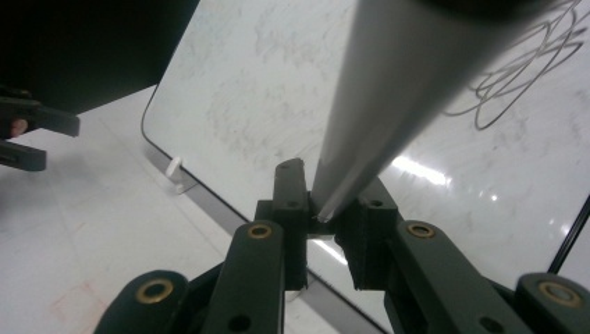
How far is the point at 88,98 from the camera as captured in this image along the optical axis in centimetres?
53.8

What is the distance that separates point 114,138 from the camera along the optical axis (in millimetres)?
421

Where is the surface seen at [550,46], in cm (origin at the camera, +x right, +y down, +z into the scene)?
(12.9, -6.0, 15.1)

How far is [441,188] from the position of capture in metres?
0.163

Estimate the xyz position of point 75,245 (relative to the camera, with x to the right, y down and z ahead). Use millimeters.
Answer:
(-201, 73, 276)

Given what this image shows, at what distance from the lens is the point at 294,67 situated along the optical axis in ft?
0.812

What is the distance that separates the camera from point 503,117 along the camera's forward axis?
0.155 m

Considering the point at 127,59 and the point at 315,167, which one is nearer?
the point at 315,167

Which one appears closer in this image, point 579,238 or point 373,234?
point 373,234

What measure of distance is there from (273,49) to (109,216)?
0.753ft

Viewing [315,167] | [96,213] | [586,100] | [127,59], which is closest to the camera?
[586,100]

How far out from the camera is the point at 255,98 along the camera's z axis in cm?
26.4

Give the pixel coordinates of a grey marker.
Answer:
(388, 105)

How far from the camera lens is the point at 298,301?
211 mm

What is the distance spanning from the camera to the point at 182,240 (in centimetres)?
26.7

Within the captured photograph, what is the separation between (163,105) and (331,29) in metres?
0.218

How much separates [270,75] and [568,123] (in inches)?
7.86

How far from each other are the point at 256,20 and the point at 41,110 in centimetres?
25.9
